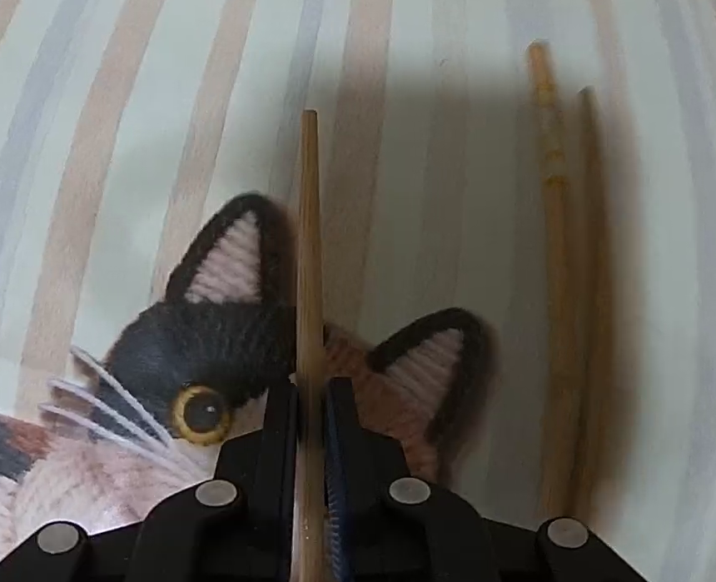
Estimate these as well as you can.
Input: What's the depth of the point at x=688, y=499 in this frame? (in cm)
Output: The camera is separated from the point at x=688, y=499 by 13.9cm.
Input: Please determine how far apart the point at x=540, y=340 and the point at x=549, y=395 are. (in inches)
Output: distance from the point at x=540, y=340 to the point at x=549, y=395 is roughly 0.6in
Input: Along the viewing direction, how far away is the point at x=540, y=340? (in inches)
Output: Seen from the camera, the point at x=540, y=340 lies at a depth of 5.5in.
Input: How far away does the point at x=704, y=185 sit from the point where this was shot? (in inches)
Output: The camera sees the point at x=704, y=185 at a depth of 6.1in.
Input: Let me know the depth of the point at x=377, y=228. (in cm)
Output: Along the camera's viewing axis, the point at x=377, y=228 is 14.0cm out.
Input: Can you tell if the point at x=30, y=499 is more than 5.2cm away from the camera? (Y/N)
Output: Y.
